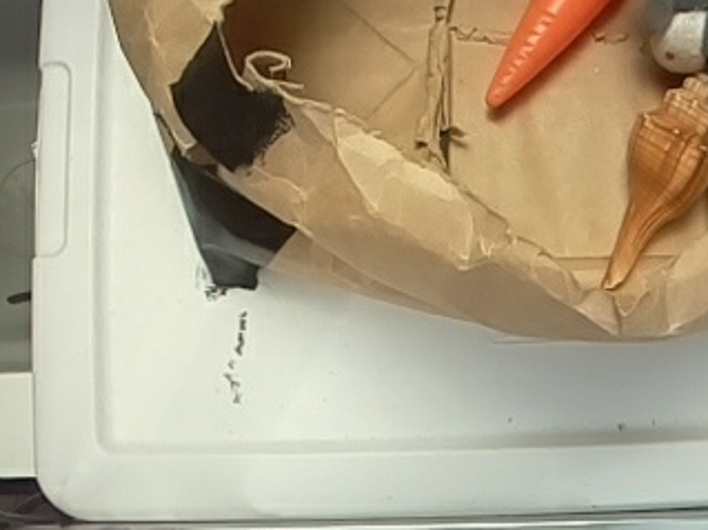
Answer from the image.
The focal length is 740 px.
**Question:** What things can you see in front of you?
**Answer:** I can see a brown paper bag with black patches, a seashell, an orange pointed object, part of a grey and white object, and a white tray or lid.

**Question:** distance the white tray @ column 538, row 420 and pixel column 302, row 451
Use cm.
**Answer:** About 9.1 centimeters, straight-line.

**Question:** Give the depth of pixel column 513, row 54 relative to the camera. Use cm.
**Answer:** It's about 27.2 centimeters away.

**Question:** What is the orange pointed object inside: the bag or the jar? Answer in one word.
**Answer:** Bag

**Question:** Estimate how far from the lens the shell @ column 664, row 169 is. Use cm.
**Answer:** It's about 25.0 centimeters away.

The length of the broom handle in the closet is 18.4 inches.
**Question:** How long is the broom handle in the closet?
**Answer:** The broom handle in the closet is 18.4 inches long.

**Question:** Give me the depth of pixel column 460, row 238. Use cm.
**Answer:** It's roughly 16.3 centimeters from the lens.

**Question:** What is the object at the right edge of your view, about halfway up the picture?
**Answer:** It is a brown spiral seashell with a long, narrow tip.

